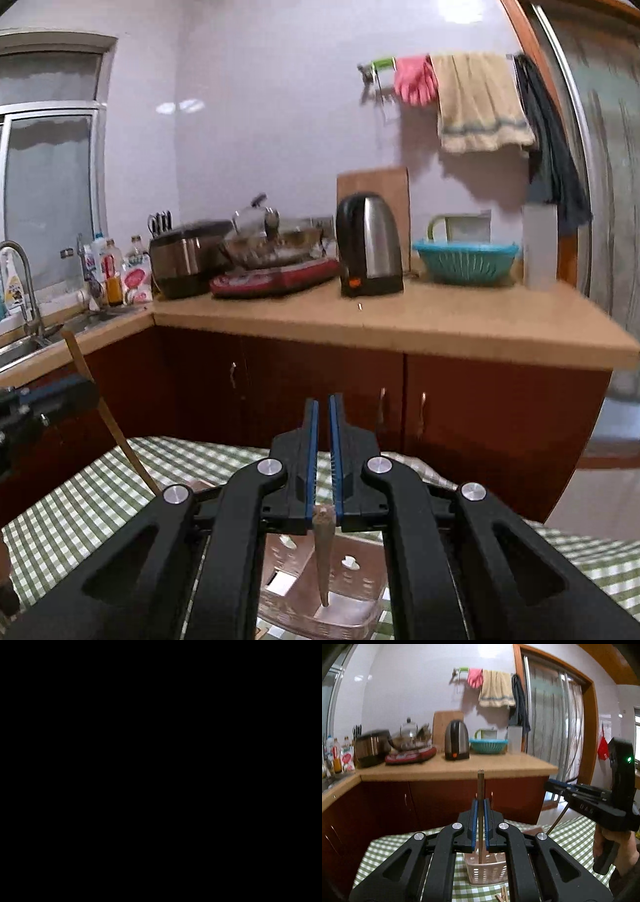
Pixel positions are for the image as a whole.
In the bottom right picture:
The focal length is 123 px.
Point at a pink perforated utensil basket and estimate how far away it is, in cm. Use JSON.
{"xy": [487, 872], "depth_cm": 18.2}
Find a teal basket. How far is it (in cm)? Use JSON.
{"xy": [488, 745], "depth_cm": 79.5}
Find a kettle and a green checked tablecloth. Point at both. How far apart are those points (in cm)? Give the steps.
Kettle: pixel (456, 740), depth ≈ 63.2 cm
Green checked tablecloth: pixel (574, 840), depth ≈ 31.2 cm
Difference in the image plane ≈ 65.6 cm
Depth difference = 63.2 - 31.2 = 32.0 cm
Distance = √(difference in the image plane² + depth difference²) = √(65.6² + 32.0²) = 73.0 cm
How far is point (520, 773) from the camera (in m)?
0.553
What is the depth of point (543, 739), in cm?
140.4
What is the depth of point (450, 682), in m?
0.857
